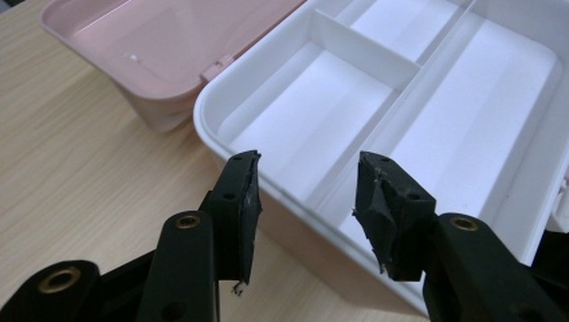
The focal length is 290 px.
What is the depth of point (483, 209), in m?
0.156
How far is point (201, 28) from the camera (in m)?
0.223
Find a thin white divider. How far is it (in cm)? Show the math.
Position in the image: (373, 58)
Edges: (314, 25), (411, 80)
Span in the image = sqrt((411 - 314)**2 + (80 - 25)**2) = 112 px
Actual span ~ 7.0 cm
Distance from the camera = focal length * actual span / span in the image = 290 * 7.0 / 112 = 18.1 cm
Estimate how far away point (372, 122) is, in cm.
17.5
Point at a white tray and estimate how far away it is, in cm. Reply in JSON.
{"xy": [423, 82], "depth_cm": 18.9}
